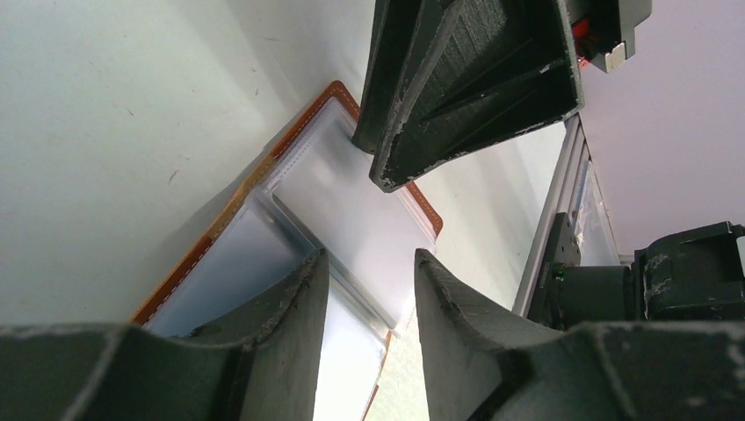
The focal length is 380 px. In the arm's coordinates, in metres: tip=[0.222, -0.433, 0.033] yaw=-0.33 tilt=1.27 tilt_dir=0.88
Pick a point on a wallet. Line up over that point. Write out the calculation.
Wallet: pixel (306, 205)
Going straight down, the gripper lands at: (341, 259)
Gap right in the picture: about -0.020 m
Gap up in the picture: about 0.021 m
Picture right, in the arm's axes = (cos(yaw), sin(yaw)) = (cos(-0.33), sin(-0.33)) = (0.946, -0.324)
Picture up, in the arm's axes = (-sin(yaw), cos(yaw)) = (0.324, 0.946)
Move = gap right * picture right + gap up * picture up = -0.020 * (0.946, -0.324) + 0.021 * (0.324, 0.946) = (-0.012, 0.026) m
Target = tip + move = (0.222, -0.433) + (-0.012, 0.026) = (0.210, -0.407) m
Distance to move = sqrt((-0.012)^2 + 0.026^2) = 0.029 m
Lined up before moving (within 0.02 m)? 0.029 >= 0.02, so no
